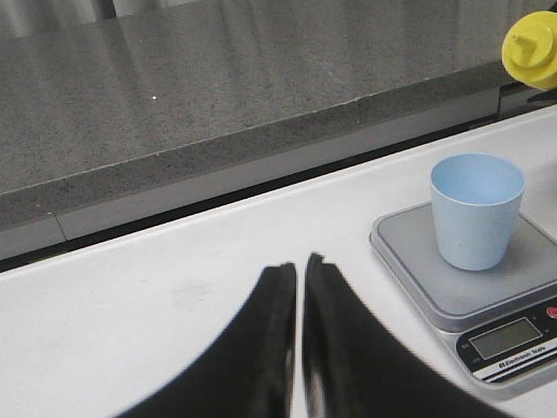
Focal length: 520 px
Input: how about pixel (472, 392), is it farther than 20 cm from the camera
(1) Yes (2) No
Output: (1)
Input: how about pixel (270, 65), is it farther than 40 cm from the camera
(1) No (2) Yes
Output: (2)
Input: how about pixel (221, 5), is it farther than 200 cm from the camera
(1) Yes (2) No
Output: (2)
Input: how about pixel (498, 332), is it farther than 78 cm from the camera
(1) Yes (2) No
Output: (2)
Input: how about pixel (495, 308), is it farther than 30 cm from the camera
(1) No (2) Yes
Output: (2)
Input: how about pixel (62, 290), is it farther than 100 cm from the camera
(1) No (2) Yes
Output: (1)
